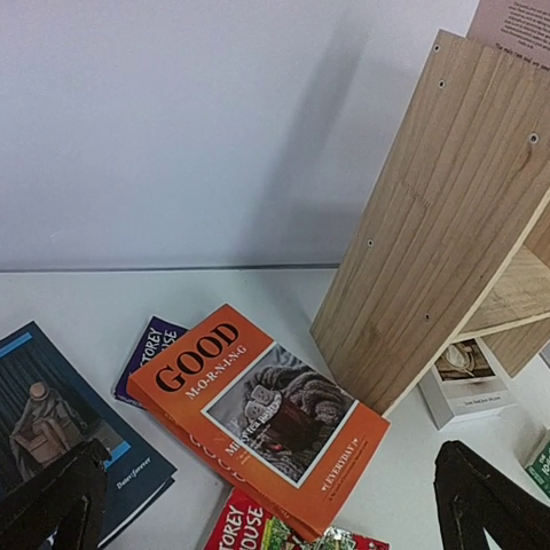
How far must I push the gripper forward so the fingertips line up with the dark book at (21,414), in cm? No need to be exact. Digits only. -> 18
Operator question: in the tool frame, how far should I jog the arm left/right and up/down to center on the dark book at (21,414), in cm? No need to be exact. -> left: 28; down: 21
